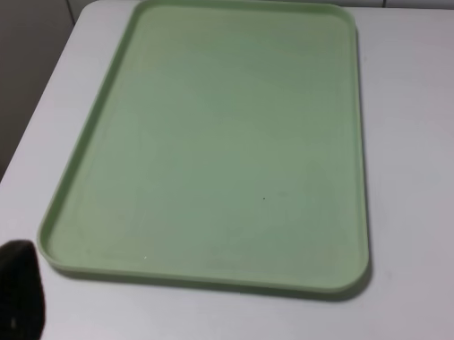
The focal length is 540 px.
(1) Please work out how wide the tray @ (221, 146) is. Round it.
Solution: roughly 27 centimeters
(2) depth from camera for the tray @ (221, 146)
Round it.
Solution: roughly 52 centimeters
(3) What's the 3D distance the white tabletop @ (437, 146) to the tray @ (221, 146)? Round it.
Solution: roughly 21 centimeters
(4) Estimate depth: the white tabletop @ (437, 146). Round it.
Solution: roughly 52 centimeters
